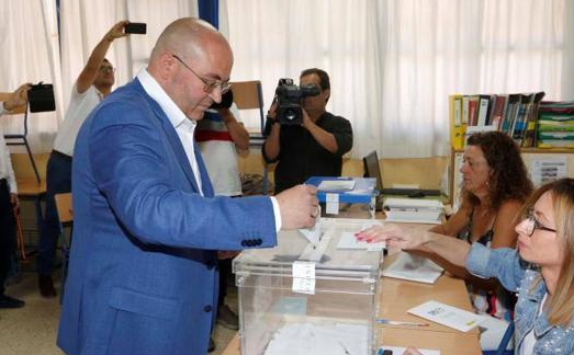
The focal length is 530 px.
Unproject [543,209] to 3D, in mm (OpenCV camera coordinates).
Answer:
(622, 78, 1283)

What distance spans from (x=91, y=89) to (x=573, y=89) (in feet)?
10.7

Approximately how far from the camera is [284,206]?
112cm

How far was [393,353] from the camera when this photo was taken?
1456 mm

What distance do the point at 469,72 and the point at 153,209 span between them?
11.0 feet

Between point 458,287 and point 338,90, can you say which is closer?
point 458,287

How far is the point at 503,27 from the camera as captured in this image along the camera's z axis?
381 centimetres

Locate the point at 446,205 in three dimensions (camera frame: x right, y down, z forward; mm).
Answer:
(1054, 186, 3511)

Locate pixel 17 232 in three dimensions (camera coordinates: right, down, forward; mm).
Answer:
(-2170, 446, 4258)

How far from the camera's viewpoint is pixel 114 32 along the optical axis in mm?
2827

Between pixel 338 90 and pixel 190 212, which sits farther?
pixel 338 90

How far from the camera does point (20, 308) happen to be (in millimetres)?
3768

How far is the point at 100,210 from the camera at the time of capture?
1.26 metres

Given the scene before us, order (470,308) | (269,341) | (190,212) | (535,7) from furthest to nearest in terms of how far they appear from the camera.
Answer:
1. (535,7)
2. (470,308)
3. (269,341)
4. (190,212)

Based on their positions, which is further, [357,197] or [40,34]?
[40,34]

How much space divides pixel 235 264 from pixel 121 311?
0.96 ft

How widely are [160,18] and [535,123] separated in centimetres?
303

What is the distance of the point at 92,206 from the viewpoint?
50.0 inches

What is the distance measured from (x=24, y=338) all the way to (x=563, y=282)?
3.18 metres

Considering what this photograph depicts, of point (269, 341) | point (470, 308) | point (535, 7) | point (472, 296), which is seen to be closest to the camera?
point (269, 341)

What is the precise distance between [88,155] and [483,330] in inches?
62.3

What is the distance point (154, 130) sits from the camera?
1.18m

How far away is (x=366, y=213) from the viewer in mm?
2658
